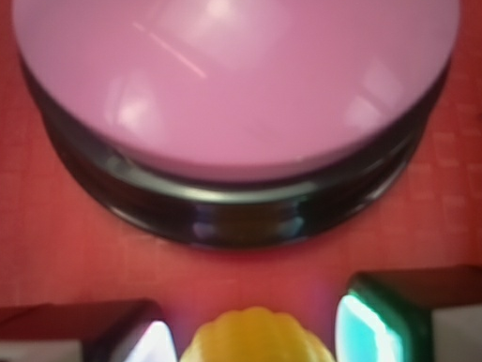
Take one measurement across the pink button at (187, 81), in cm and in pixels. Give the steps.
Physical size ≈ 5.5 cm
Edges: (38, 81), (433, 81)
Size in the image = 433 - 38 = 395 px
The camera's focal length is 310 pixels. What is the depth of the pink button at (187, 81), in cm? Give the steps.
Depth = focal length · physical size / size in the image = 310 · 5.5 / 395 = 4.3 cm
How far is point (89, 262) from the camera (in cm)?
6.8
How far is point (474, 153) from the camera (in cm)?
7.6
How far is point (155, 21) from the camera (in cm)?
4.3
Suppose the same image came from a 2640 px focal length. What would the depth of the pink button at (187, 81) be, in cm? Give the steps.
Depth = focal length · physical size / size in the image = 2640 · 5.5 / 395 = 36.8 cm
